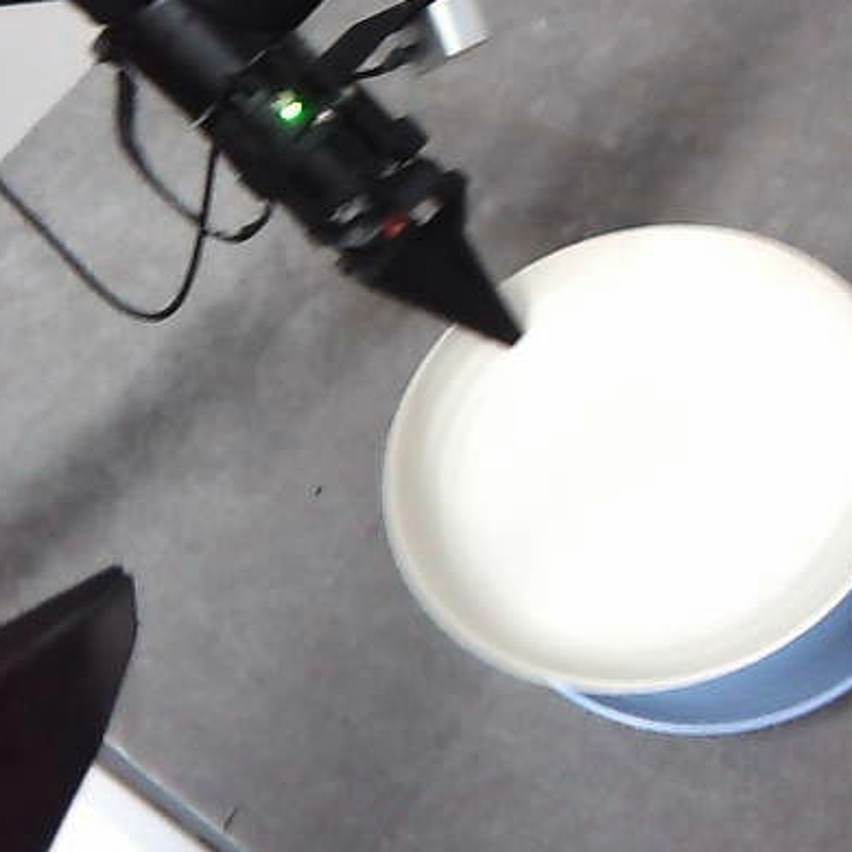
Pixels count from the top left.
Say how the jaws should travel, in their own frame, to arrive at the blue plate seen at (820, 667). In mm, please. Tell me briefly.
Move 119 mm right, 166 mm down and 194 mm forward.
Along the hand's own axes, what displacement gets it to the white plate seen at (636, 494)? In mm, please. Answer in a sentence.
It's 55 mm right, 119 mm down and 239 mm forward in the gripper's frame.
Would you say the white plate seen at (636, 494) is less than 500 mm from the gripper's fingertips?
yes
